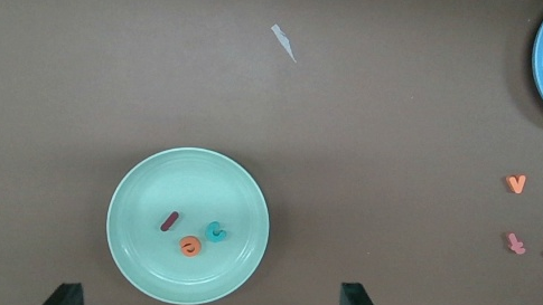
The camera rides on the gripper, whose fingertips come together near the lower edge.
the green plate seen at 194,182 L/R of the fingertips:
Left.
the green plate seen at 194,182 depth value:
22 inches.
